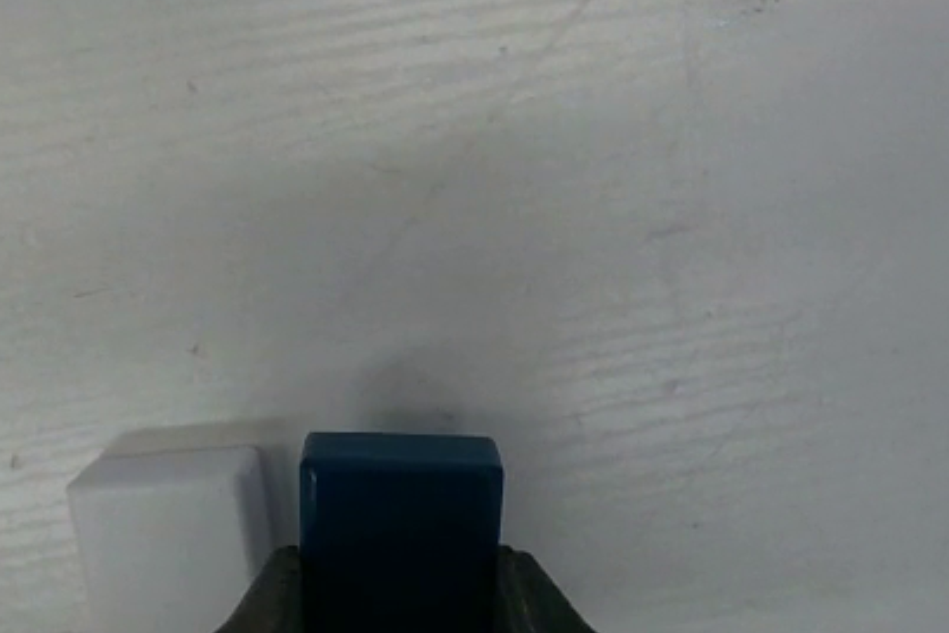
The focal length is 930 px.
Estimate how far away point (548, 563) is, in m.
0.166
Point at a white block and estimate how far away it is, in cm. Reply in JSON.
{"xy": [173, 525], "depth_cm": 15.2}
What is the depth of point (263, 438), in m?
0.160
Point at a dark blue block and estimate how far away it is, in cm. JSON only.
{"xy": [397, 508], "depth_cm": 13.7}
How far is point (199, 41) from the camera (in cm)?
14.1
